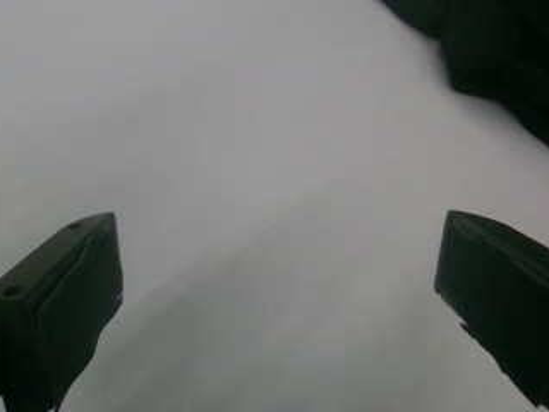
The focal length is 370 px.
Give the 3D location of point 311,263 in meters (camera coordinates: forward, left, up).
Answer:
(0.148, -0.014, -0.023)

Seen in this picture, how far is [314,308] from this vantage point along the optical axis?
0.140m

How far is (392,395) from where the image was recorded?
0.432ft

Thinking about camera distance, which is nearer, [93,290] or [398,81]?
[93,290]

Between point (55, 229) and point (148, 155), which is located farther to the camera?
point (148, 155)

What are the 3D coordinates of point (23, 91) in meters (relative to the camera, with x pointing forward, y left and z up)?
(0.157, 0.113, 0.051)

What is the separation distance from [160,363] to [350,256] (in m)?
0.082

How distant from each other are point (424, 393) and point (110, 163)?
147 mm

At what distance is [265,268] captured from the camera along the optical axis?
0.470 ft

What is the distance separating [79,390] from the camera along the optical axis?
0.111 meters

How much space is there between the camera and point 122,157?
152 mm

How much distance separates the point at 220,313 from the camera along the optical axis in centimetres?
13.2

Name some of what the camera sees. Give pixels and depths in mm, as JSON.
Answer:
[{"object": "garment", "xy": [530, 69], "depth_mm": 203}]

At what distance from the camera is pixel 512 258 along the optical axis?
0.076 metres

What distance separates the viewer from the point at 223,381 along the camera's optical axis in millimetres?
122

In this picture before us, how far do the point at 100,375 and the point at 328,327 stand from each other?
0.261 ft

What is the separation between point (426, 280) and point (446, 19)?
0.156 m

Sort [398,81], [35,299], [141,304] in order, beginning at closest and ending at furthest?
[35,299] → [141,304] → [398,81]
